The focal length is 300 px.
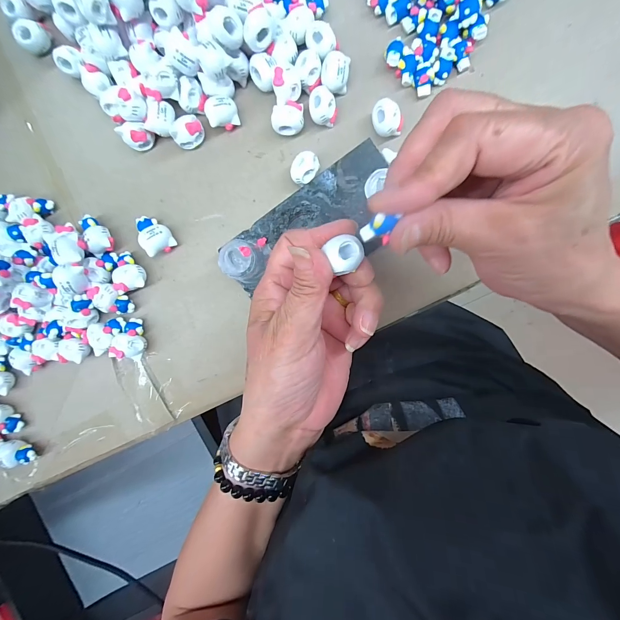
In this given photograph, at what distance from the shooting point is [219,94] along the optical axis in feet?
0.803

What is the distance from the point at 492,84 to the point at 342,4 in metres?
0.139

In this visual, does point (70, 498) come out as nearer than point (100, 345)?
No

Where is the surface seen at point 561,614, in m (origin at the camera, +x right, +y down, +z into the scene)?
(0.094, 0.113, 0.113)

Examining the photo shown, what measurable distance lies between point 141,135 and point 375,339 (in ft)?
0.877

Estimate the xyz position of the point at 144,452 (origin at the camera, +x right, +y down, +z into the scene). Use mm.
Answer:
(-305, 261, 555)

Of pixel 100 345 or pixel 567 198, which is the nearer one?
pixel 567 198

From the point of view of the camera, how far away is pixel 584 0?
0.766ft

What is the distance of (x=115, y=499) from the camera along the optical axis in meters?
0.557

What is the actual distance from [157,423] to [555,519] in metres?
0.287

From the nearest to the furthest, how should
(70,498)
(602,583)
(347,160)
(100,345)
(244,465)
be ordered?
(602,583) < (244,465) < (347,160) < (100,345) < (70,498)

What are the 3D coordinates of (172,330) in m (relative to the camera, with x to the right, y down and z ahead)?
(-0.122, 0.018, 0.268)

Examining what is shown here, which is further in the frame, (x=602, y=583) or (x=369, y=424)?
(x=369, y=424)

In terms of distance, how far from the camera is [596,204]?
11.8 cm

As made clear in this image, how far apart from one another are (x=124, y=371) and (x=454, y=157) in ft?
0.977

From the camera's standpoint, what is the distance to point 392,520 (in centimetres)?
14.1

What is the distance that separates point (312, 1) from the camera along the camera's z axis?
0.241 meters

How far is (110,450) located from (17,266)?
17.9 centimetres

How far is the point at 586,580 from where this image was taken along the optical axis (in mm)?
117

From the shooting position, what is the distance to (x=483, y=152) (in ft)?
0.375

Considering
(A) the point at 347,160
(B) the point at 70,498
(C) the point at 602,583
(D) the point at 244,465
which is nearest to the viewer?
(C) the point at 602,583

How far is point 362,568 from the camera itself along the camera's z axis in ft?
0.464
